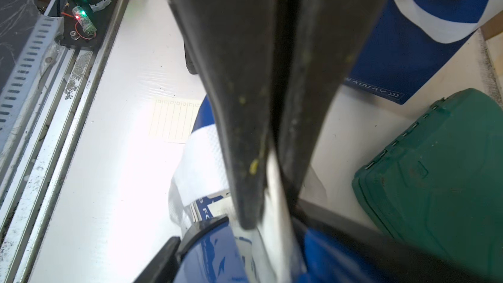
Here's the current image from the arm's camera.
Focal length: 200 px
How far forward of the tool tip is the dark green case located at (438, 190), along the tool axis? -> approximately 13.1 centimeters
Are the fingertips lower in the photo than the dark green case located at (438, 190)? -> yes
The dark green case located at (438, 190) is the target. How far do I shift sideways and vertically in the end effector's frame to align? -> right 24.1 centimeters, down 8.1 centimeters
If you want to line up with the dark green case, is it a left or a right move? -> right
